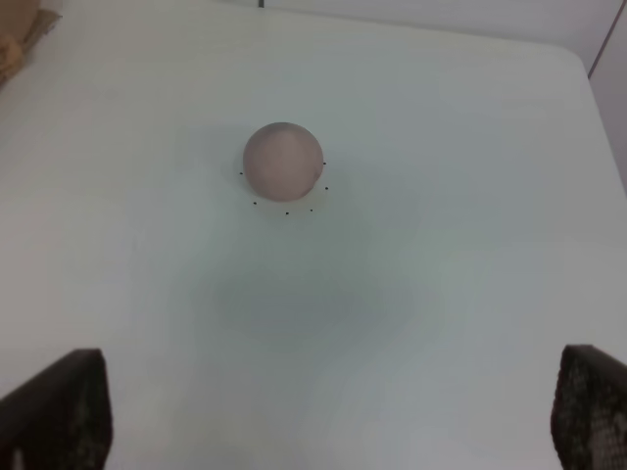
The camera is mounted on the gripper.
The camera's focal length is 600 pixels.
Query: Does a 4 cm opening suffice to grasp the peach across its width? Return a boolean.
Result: False
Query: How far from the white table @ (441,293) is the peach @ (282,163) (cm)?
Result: They're about 15.9 cm apart.
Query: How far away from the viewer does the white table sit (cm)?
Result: The camera is 46.4 cm from the white table.
